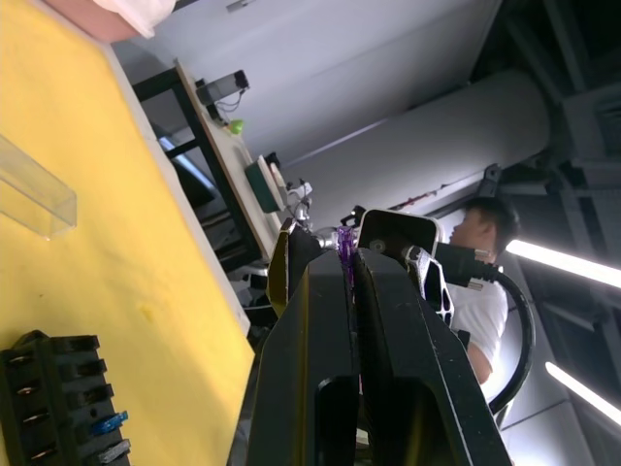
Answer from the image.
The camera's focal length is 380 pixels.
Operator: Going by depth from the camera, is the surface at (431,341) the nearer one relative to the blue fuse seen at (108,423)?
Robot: yes
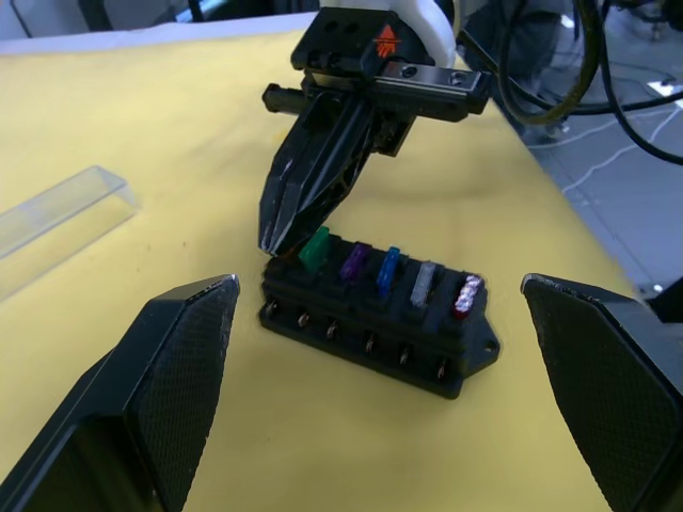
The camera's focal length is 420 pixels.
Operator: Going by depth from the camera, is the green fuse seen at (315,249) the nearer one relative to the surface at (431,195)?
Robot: yes
